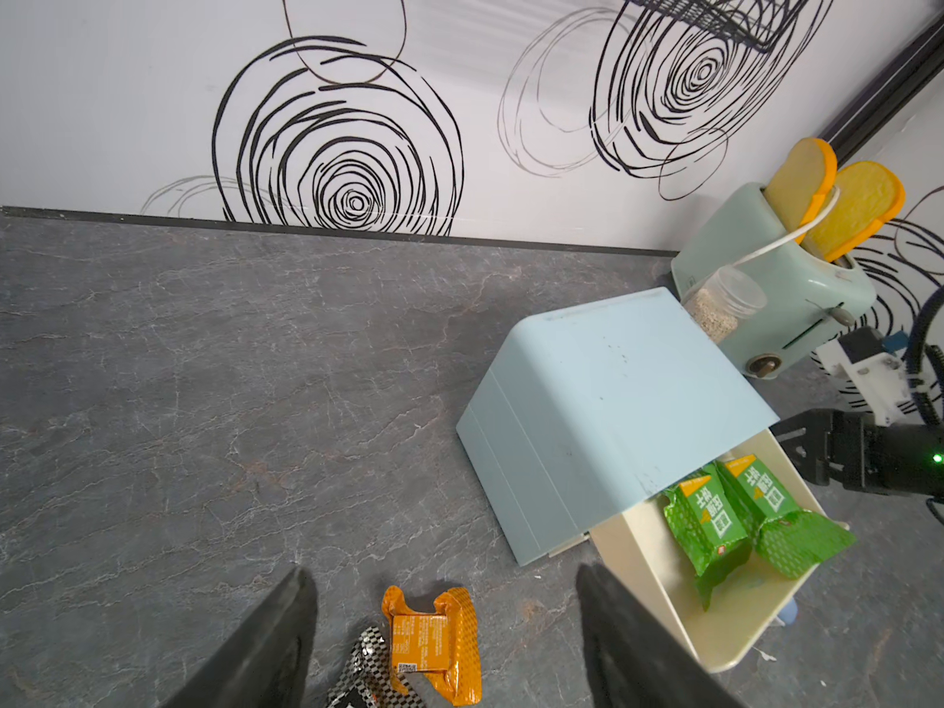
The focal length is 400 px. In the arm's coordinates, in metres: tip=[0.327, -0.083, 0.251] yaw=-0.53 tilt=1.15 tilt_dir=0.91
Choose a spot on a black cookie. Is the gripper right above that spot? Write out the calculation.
Black cookie: pixel (360, 668)
Going straight down, the gripper lands at: (353, 652)
Gap right in the image ≈ 0.005 m
Gap up in the image ≈ -0.007 m
Image right, in the arm's axes = (cos(yaw), sin(yaw)) = (cos(-0.53), sin(-0.53)) = (0.863, -0.506)
Image up, in the arm's axes = (-sin(yaw), cos(yaw)) = (0.506, 0.863)
Move = gap right × image right + gap up × image up = 0.005 × (0.863, -0.506) + (-0.007) × (0.506, 0.863) = (0.001, -0.009) m
New position = tip + move = (0.327, -0.083) + (0.001, -0.009) = (0.328, -0.092) m
Length of the move = √(0.001² + (-0.009)²) = 0.009 m
Lined up (within 0.02 m)? 0.009 < 0.02, so yes
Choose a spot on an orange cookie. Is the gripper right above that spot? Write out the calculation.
Orange cookie: pixel (433, 644)
Going straight down, the gripper lands at: (353, 652)
Gap right in the image ≈ 0.056 m
Gap up in the image ≈ 0.006 m
Image right, in the arm's axes = (cos(yaw), sin(yaw)) = (cos(-0.53), sin(-0.53)) = (0.863, -0.506)
Image up, in the arm's axes = (-sin(yaw), cos(yaw)) = (0.506, 0.863)
Move = gap right × image right + gap up × image up = 0.056 × (0.863, -0.506) + 0.006 × (0.506, 0.863) = (0.051, -0.023) m
New position = tip + move = (0.327, -0.083) + (0.051, -0.023) = (0.378, -0.106) m
Length of the move = √(0.051² + (-0.023)²) = 0.056 m
Lined up (within 0.02 m)? 0.056 ≥ 0.02, so no
